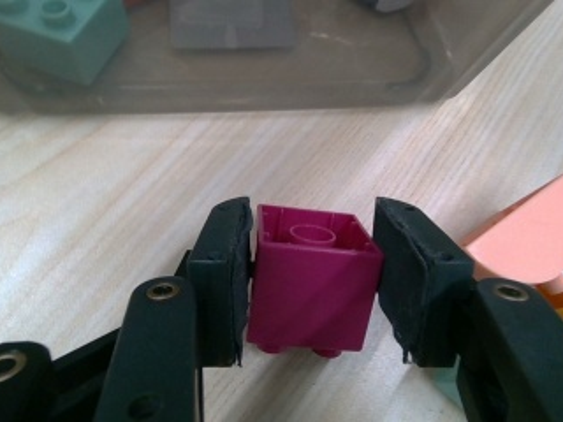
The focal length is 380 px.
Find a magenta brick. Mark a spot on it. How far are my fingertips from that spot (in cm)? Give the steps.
Where the fingertips would meet: pixel (311, 236), depth ~ 11.4 cm
Magenta brick: pixel (308, 287), depth ~ 8.5 cm
Forward = object depth - fingertip depth = 8.5 - 11.4 = -2.9 cm
Right of the fingertips ~ -0.3 cm
Down from the fingertips ~ 0.9 cm
Total distance = sqrt(forward**2 + right**2 + down**2) = sqrt((-2.9)**2 + (-0.3)**2 + 0.9**2) = 3.1 cm
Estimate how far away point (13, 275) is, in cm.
11.2
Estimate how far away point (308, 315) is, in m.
0.09
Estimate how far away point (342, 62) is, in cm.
15.9
